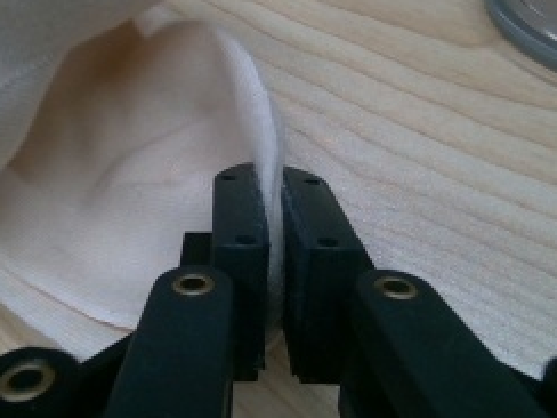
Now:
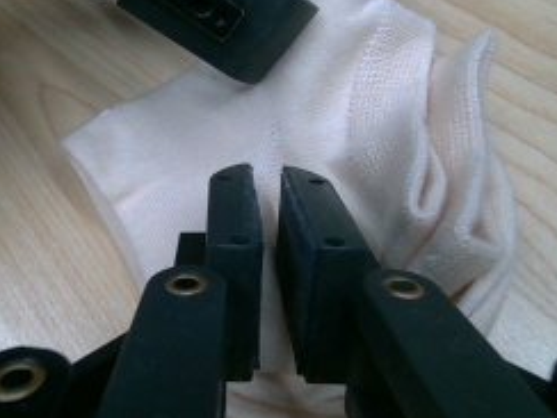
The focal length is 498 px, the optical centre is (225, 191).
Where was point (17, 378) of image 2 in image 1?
on the gripper
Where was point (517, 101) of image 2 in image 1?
[304, 48]
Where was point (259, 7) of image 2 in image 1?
moved
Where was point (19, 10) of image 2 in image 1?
out of view
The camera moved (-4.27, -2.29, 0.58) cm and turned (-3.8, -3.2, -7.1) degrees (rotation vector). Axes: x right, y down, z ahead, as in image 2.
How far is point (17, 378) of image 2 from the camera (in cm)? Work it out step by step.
Match in image 1: it moves with the camera, so can't triangulate
Depth ~ 5.8 cm
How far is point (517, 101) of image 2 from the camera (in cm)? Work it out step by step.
Match in image 1: (304, 48)
Lens distortion: small
Without the rotation = (304, 48) rotated by (3.8, 3.2, 7.1) degrees = (355, 23)
Disparity in x = 355 - 517 = -162 px
Pixels from centre = 355 - 225 = 130 px
Depth = (focal length * move right - pixels from centre * move ahead) / disparity = (498 * (-4.27) - 130 * 0.58) / (-162) = (-2126.46 - 75.4) / (-162) = -2201.86 / (-162) = 13.6 cm
